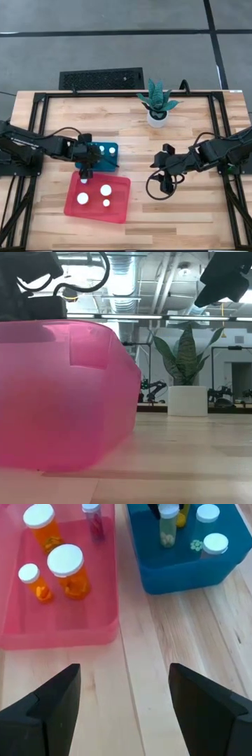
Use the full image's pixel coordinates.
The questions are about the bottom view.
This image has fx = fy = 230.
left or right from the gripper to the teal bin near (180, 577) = right
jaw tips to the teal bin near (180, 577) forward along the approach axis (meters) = 0.192
